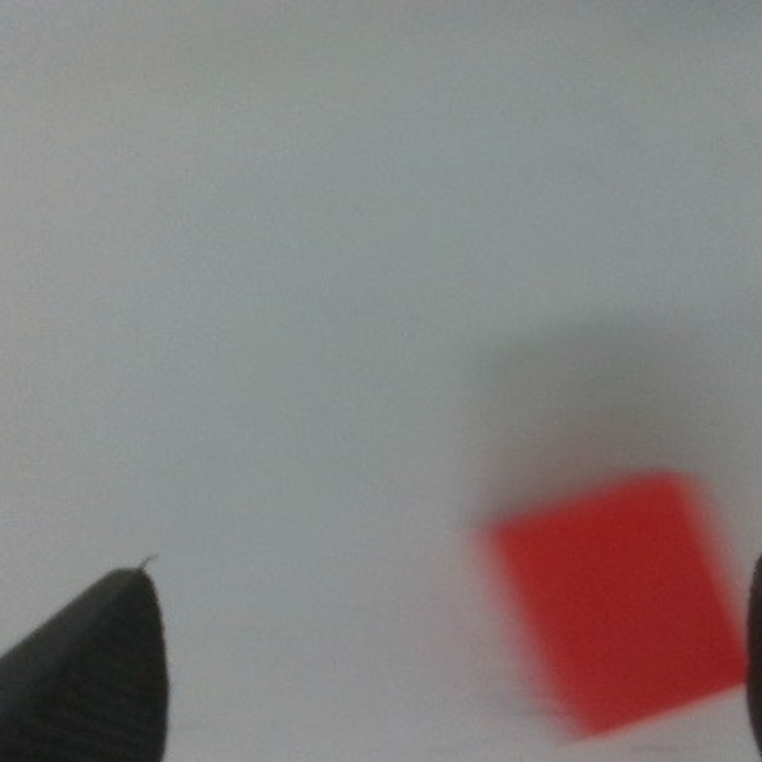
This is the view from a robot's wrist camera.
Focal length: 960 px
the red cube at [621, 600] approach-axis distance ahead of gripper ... 4.0in
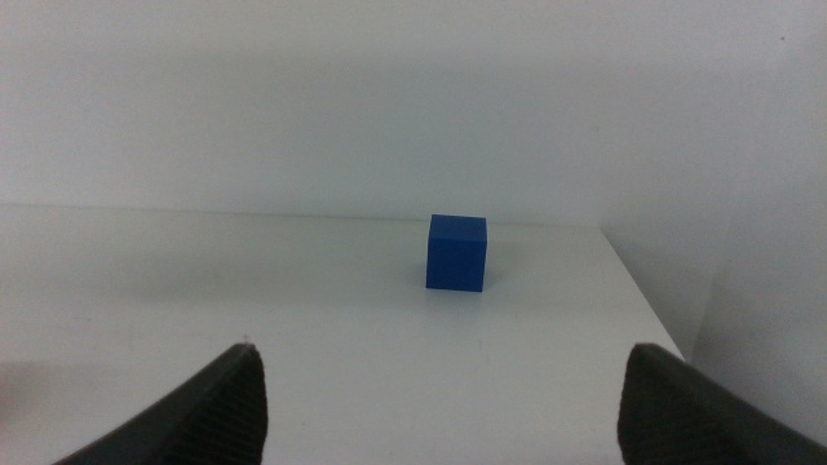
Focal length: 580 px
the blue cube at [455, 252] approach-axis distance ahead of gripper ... 14.3in
